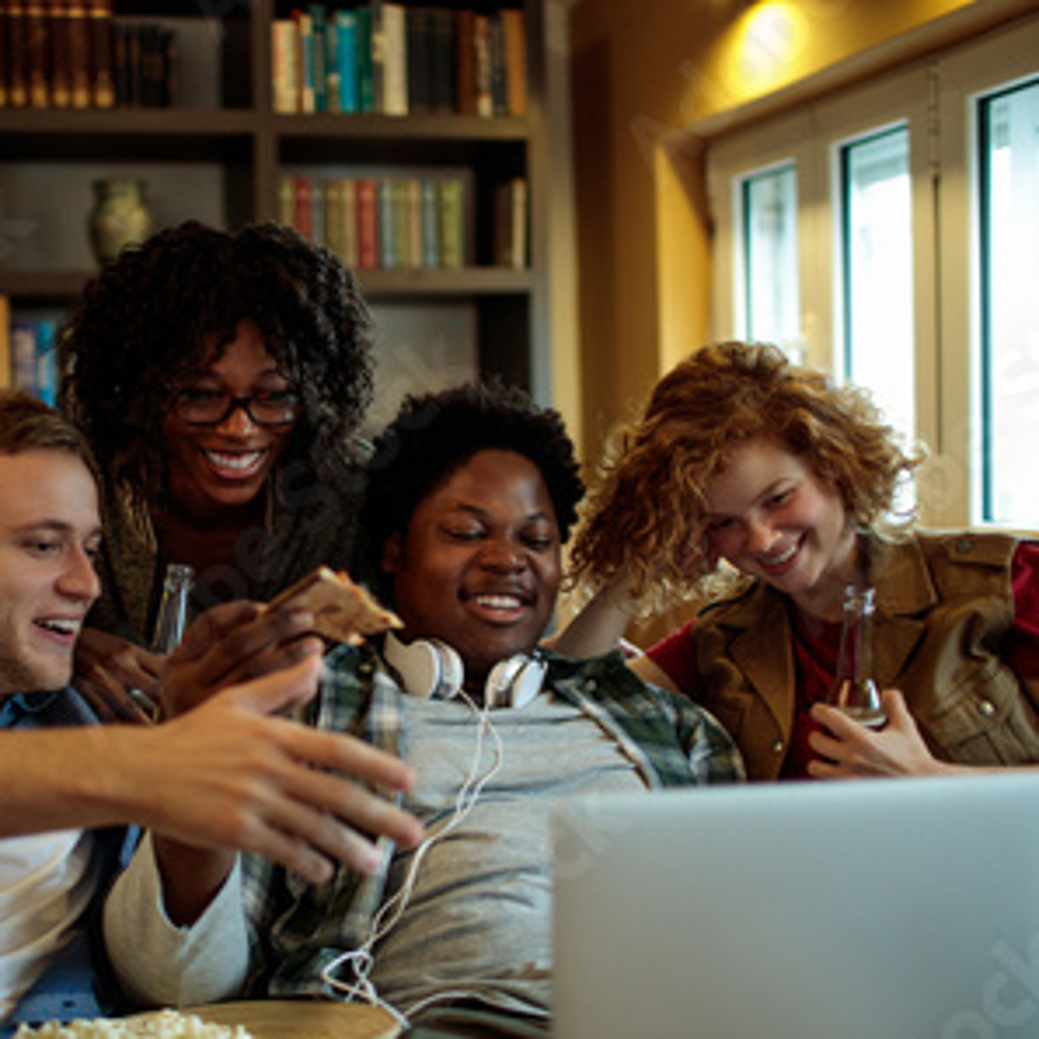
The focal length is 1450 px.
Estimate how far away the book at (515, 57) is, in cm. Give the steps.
Endpoints: (512, 10), (519, 116)
Physical size ≈ 27.9 cm
Size in the image = √((519 - 512)² + (116 - 10)²) = 106 px
Distance from the camera = focal length × physical size / size in the image = 1450 × 27.9 / 106 = 381.7 cm
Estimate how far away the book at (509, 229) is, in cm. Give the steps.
Endpoints: (511, 179), (511, 268)
Physical size ≈ 23.8 cm
Size in the image = 268 - 179 = 89 px
Distance from the camera = focal length × physical size / size in the image = 1450 × 23.8 / 89 = 387.8 cm
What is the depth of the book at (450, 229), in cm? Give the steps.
Endpoints: (450, 178), (451, 269)
Physical size ≈ 24.3 cm
Size in the image = √((451 - 450)² + (269 - 178)²) = 91 px
Distance from the camera = focal length × physical size / size in the image = 1450 × 24.3 / 91 = 387.2 cm
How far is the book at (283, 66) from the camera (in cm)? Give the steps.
Endpoints: (285, 19), (286, 114)
Physical size ≈ 24.1 cm
Size in the image = √((286 - 285)² + (114 - 19)²) = 95 px
Distance from the camera = focal length × physical size / size in the image = 1450 × 24.1 / 95 = 367.8 cm
